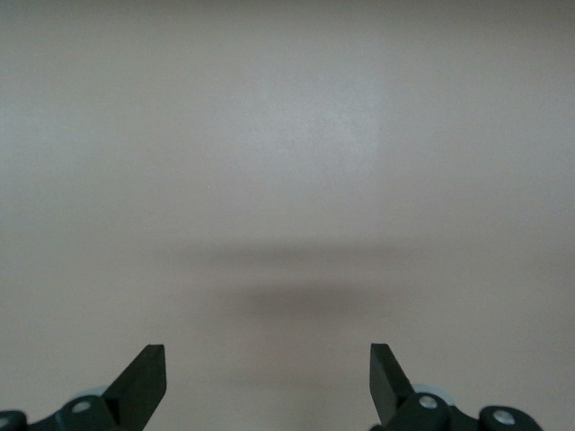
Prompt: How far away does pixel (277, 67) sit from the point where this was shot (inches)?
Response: 21.2in

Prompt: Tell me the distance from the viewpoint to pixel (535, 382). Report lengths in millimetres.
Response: 578mm

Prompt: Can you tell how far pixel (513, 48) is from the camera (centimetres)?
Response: 51.8cm

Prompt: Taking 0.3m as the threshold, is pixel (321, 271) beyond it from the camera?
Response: Yep

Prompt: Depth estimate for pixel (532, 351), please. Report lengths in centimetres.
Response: 57.2cm

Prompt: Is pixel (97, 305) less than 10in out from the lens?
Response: Nope

